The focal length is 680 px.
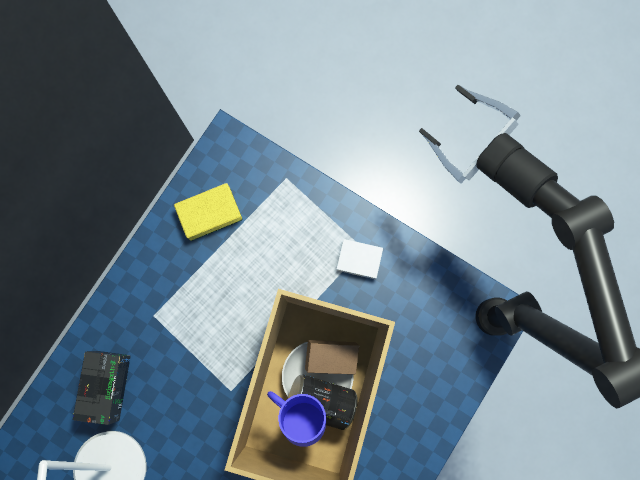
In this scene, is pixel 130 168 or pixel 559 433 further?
pixel 559 433

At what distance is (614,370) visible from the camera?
83.2 centimetres

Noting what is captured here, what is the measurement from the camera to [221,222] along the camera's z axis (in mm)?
1315

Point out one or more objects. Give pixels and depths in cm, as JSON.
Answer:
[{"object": "box", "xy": [331, 357], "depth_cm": 123.6}, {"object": "can", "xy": [329, 399], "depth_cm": 118.7}]

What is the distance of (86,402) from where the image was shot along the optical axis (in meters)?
1.233

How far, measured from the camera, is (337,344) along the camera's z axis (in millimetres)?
1237

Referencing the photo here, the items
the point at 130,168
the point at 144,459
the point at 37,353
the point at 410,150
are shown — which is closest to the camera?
the point at 144,459

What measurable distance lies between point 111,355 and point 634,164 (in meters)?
1.579

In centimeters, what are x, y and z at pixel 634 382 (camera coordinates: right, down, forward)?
(38.3, 17.3, 82.2)

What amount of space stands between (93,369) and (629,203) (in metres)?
1.557

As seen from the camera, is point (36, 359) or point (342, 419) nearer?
point (342, 419)

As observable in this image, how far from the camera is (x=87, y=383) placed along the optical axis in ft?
4.061

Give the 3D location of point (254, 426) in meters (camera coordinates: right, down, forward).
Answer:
(-0.125, 0.357, 1.293)

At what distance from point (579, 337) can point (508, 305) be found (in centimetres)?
20.0

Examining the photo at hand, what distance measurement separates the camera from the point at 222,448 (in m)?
1.290

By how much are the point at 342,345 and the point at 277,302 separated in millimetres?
191

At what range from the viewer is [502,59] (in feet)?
6.730

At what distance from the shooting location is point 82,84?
4.188 feet
